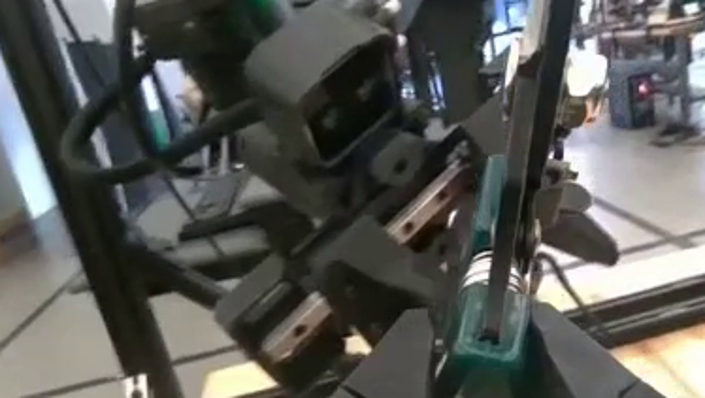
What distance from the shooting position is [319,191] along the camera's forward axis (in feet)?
0.844

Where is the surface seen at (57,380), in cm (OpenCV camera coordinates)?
(-132.7, 82.3, 285.0)

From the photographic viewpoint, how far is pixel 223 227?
1.188 m

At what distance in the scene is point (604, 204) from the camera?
3.576 meters

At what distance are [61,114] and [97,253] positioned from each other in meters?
0.122

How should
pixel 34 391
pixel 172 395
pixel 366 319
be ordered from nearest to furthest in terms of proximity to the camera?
pixel 366 319 → pixel 172 395 → pixel 34 391

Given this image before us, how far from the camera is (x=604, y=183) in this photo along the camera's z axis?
3.961 metres

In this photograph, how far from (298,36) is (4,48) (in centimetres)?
38.7

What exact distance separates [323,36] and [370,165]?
5.4 centimetres

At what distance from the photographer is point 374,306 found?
8.98 inches

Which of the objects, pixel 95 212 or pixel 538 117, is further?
pixel 95 212

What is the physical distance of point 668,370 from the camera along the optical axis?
56.9cm

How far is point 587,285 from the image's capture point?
76.3 cm

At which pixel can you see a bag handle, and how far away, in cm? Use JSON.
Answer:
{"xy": [491, 295], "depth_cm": 9.0}

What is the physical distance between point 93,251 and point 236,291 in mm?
372

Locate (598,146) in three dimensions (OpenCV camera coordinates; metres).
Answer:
(2.020, -0.433, 4.871)

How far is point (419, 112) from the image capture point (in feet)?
0.859

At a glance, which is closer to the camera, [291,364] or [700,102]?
[291,364]
